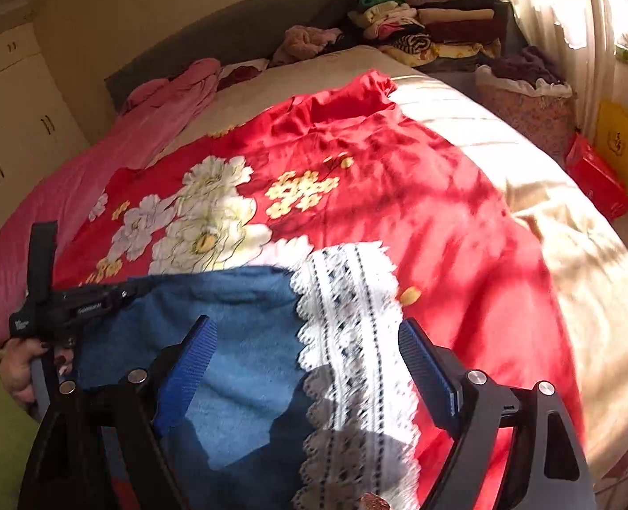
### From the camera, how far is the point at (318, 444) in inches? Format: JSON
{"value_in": 5.2}

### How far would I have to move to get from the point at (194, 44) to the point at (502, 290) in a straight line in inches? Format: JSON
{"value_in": 89.6}

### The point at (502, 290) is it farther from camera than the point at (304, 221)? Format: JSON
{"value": false}

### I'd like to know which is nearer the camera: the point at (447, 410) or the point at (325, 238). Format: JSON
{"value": "point at (447, 410)"}

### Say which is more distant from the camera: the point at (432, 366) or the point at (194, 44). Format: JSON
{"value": "point at (194, 44)"}

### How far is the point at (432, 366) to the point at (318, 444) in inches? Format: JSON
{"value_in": 3.8}

